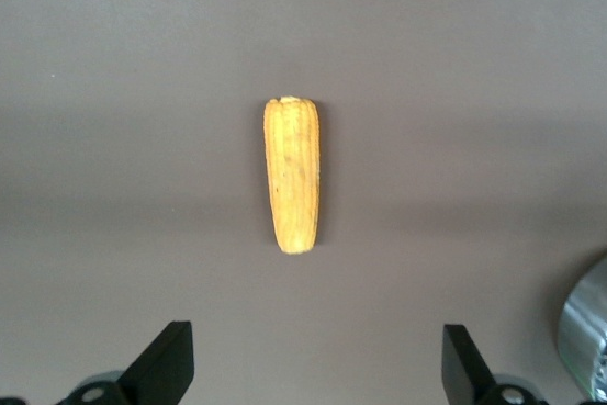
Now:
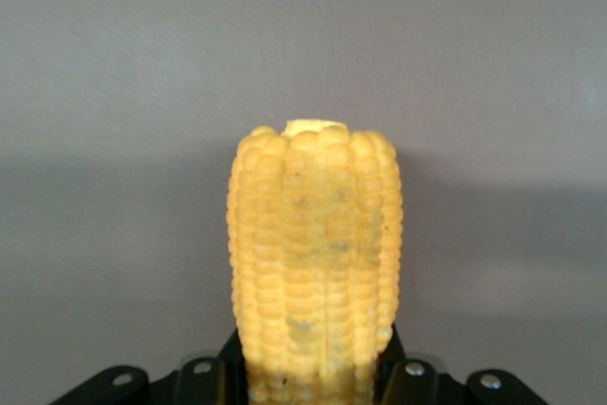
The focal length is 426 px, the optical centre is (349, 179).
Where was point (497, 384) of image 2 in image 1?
on the gripper
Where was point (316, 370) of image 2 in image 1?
[289, 157]
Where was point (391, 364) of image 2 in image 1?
on the gripper
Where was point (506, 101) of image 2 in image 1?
[364, 59]
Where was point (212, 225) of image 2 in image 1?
[245, 118]
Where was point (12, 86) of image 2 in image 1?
[154, 62]
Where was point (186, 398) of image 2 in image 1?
on the gripper
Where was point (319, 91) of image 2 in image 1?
[286, 59]
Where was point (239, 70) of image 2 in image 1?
[251, 51]
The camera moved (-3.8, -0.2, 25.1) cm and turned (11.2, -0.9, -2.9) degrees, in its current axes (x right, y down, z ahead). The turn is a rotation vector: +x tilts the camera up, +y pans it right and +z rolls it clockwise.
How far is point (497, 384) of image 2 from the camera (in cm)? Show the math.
Same point in image 1: it moves with the camera, so can't triangulate
Depth by eye ≈ 10.6 cm
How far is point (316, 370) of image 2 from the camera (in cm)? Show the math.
Same point in image 1: (289, 157)
Lens distortion: small
Corrected for the turn = (289, 157) rotated by (-11.2, 0.9, 2.9) degrees = (294, 238)
Disparity in y = 238 - 370 = -132 px
Pixels from centre = 238 - 179 = 59 px
Depth = (focal length × move down - pixels from centre × move ahead) / disparity = (426 × (-0.2) - 59 × 25.1) / (-132) = (-85.2 - 1480.9) / (-132) = -1566.1 / (-132) = 11.9 cm
